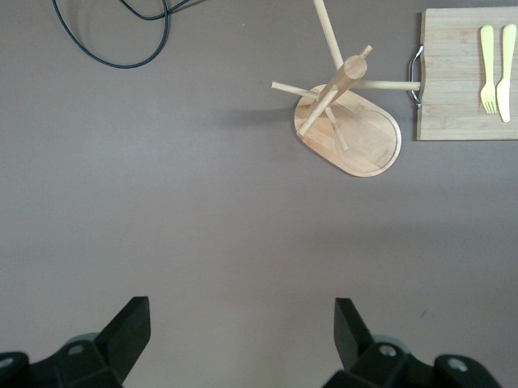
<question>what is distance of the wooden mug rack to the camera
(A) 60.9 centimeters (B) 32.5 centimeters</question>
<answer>A</answer>
